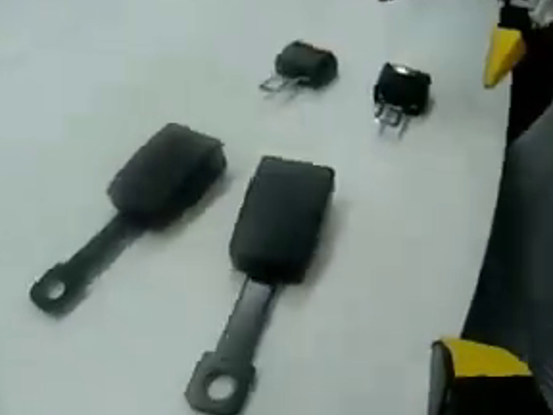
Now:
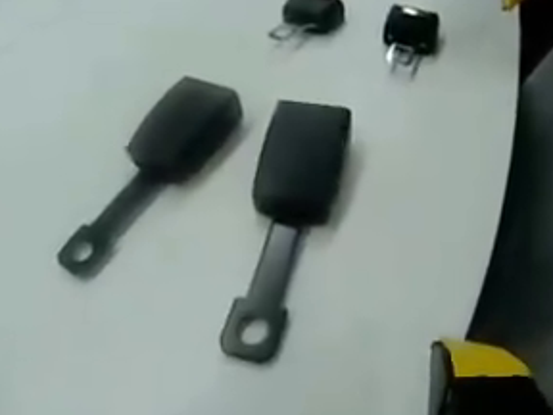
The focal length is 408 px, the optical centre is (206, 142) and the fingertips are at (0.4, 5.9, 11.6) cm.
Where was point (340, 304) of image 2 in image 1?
[310, 366]
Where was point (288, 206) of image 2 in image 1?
[265, 264]
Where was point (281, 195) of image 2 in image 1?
[258, 253]
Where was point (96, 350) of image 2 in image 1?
[66, 391]
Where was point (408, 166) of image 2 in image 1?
[389, 226]
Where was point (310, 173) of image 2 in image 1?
[289, 233]
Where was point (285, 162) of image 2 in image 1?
[264, 220]
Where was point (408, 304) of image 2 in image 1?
[377, 370]
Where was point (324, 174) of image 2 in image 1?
[303, 235]
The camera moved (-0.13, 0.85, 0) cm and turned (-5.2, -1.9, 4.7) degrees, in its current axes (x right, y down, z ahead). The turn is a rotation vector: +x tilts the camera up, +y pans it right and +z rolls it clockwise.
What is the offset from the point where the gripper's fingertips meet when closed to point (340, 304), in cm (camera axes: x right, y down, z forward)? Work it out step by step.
In image 1: (310, 366)
Lens distortion: too large to triangulate
Estimated depth: about 18.7 cm
Right of the camera: about 6.8 cm
Down from the camera: about 8.2 cm
Offset = (right, down, depth) - fingertips = (6.8, 8.2, 18.7) - (0.4, 5.9, 11.6) = (6.4, 2.3, 7.1) cm
Between the fingers? no
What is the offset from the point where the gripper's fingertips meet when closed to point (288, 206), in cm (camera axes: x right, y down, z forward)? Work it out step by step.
In image 1: (265, 264)
Lens distortion: too large to triangulate
Estimated depth: about 21.5 cm
Right of the camera = (x - centre x) * depth / focal length = (288 - 206) * 21.5 / 408 = 4.3 cm
Down from the camera = (y - centre y) * depth / focal length = (206 - 142) * 21.5 / 408 = 3.4 cm
Offset = (right, down, depth) - fingertips = (4.3, 3.4, 21.5) - (0.4, 5.9, 11.6) = (3.9, -2.5, 9.9) cm
Between the fingers? no
